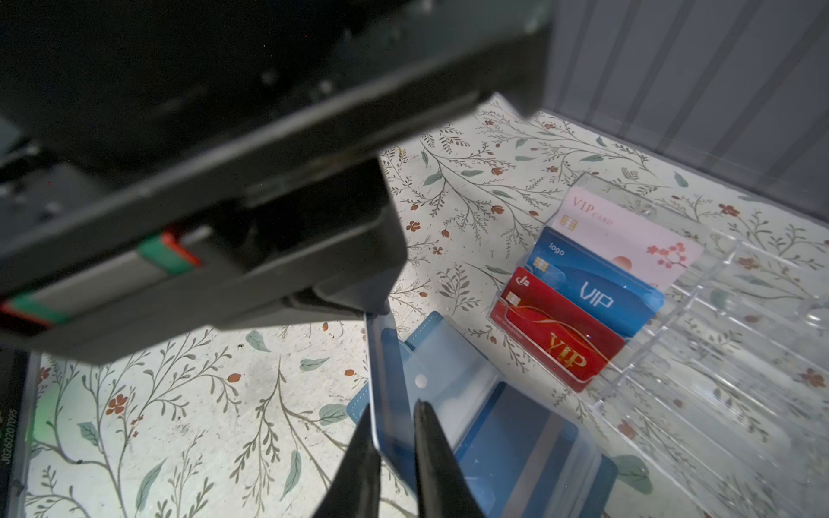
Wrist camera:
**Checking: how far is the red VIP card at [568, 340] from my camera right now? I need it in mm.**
Roughly 223 mm.

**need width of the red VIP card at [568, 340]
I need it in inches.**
2.0 in, roughly.

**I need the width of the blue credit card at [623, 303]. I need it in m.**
I'd estimate 0.038 m.

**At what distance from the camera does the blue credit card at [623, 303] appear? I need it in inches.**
About 8.0 in from the camera.

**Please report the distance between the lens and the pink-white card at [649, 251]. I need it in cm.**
20.1 cm, roughly.

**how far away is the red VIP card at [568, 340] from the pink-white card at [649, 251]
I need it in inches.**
Straight line: 3.2 in.

